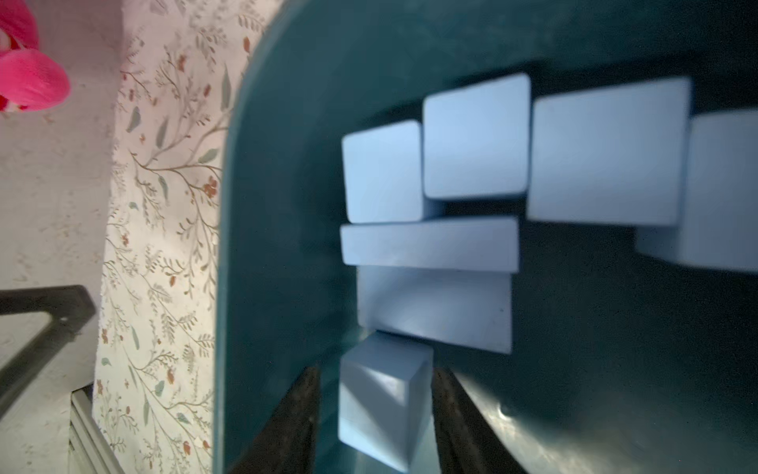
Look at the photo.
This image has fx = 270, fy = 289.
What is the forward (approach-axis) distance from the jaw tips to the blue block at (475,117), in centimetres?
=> ~1.9 centimetres
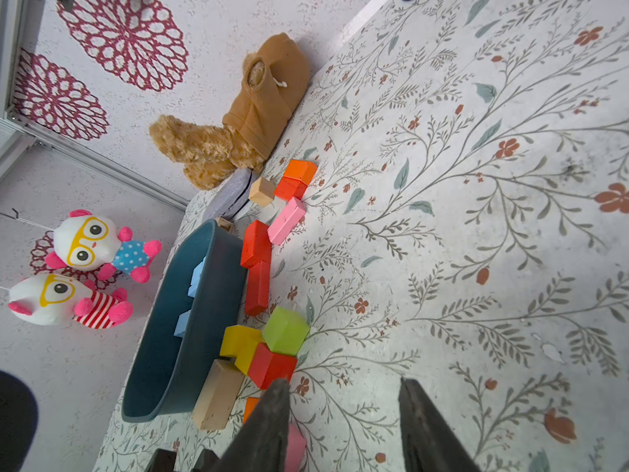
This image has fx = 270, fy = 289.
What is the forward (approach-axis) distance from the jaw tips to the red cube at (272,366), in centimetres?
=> ~11.3 centimetres
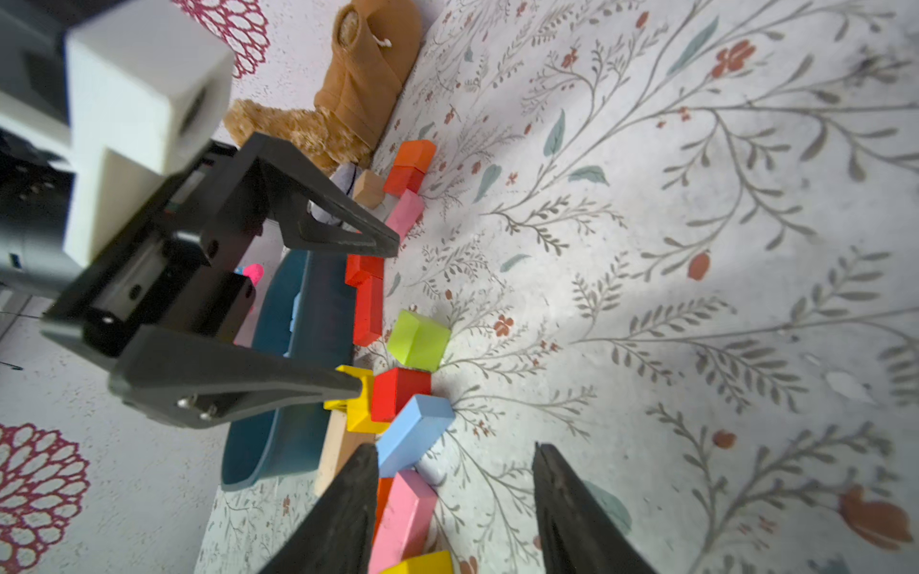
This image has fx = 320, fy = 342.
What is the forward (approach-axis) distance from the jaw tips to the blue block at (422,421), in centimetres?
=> ~7.4 centimetres
